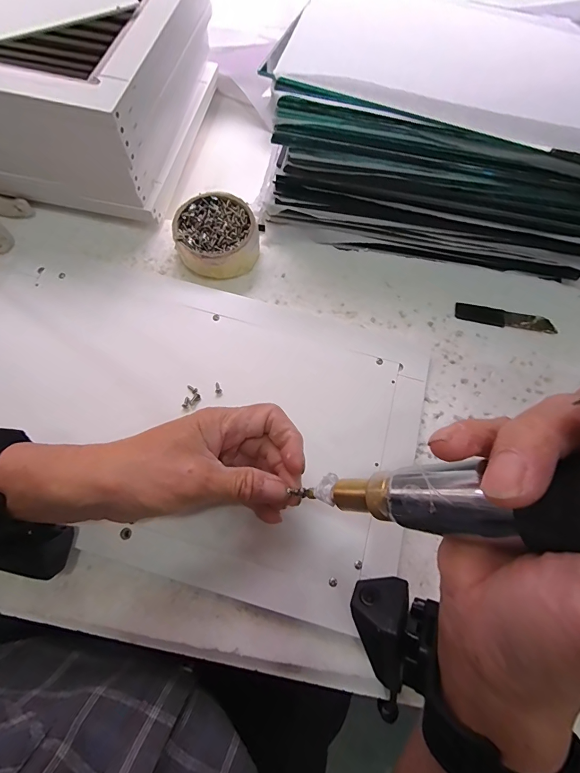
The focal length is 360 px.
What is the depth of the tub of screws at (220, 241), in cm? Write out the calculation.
Opposite edges: (215, 191), (215, 280)
Physical span: about 9.3 cm
Apparent span = 280 - 191 = 89 px
Depth = focal length * physical span / apparent span = 360 * 9.3 / 89 = 37.6 cm
